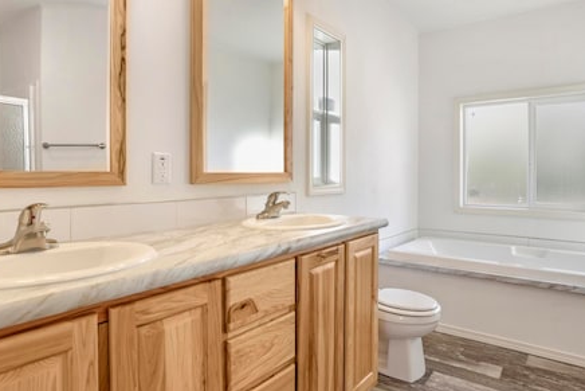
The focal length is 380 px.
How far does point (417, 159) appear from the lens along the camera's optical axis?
375 centimetres

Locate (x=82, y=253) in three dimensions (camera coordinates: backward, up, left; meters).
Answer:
(-1.13, -0.17, 0.61)

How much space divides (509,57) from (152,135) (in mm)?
3204

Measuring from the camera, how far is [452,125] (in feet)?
11.7

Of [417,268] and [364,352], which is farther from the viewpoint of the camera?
[417,268]

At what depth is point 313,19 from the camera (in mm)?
2242

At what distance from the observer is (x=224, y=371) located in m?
1.10

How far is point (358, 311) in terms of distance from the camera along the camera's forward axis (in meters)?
1.69

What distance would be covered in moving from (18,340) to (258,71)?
1.56 meters

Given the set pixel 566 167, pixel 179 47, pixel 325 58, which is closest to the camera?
pixel 179 47

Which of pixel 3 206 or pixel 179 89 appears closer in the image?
pixel 3 206

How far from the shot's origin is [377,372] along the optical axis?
202 cm

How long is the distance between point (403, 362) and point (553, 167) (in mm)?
2316

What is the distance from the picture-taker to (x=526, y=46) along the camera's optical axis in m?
3.18

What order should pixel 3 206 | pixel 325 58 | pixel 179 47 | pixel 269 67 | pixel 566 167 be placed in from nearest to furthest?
pixel 3 206 < pixel 179 47 < pixel 269 67 < pixel 325 58 < pixel 566 167

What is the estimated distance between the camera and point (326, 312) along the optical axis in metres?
1.48

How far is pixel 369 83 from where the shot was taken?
2.89 meters

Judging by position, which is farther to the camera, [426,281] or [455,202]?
[455,202]

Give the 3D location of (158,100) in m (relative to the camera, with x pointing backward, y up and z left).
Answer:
(-1.49, 0.37, 0.52)

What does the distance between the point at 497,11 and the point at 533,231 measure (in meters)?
1.92

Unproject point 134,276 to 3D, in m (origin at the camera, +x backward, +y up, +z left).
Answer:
(-0.84, -0.18, 0.34)

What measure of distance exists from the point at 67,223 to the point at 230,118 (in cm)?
83

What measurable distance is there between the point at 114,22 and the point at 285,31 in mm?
966
